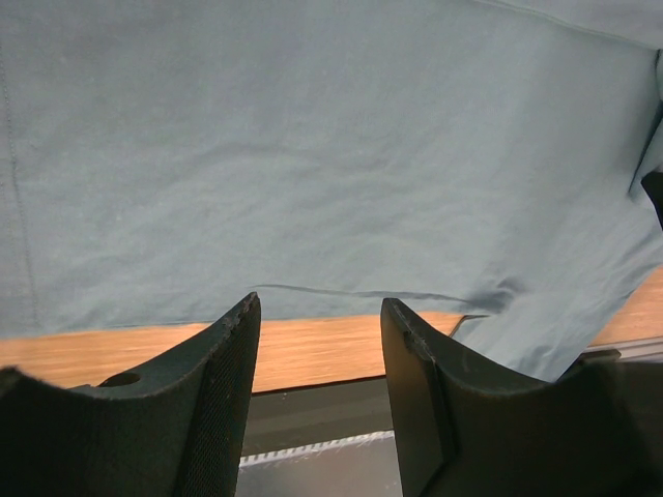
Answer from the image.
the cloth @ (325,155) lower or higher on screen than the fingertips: higher
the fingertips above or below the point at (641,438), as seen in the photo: above
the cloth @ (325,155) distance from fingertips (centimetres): 13
